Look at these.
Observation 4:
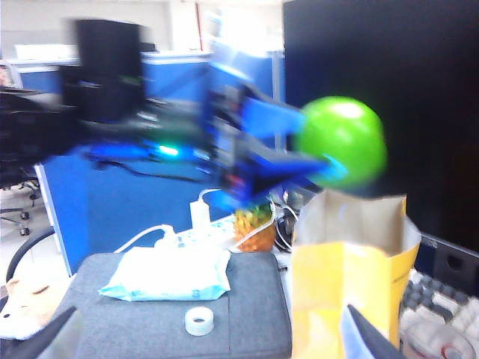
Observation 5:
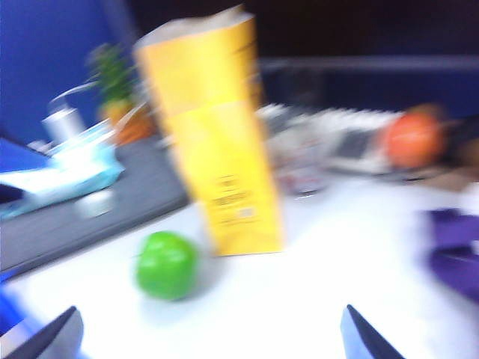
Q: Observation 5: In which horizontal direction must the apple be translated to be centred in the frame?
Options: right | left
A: right
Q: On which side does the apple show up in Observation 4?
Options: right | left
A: right
